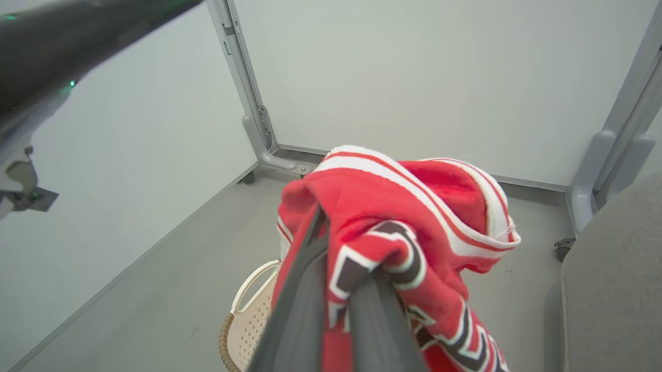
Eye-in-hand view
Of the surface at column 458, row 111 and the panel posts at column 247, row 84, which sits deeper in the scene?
The panel posts at column 247, row 84, it's more distant.
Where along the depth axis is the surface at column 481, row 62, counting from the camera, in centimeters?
Around 57.7 centimeters.
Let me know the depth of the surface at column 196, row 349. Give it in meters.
Around 0.538 meters.
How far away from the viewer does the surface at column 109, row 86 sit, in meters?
It's about 0.522 meters away.
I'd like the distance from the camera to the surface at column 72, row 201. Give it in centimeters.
Approximately 51.4 centimeters.
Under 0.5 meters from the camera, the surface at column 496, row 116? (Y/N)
N.
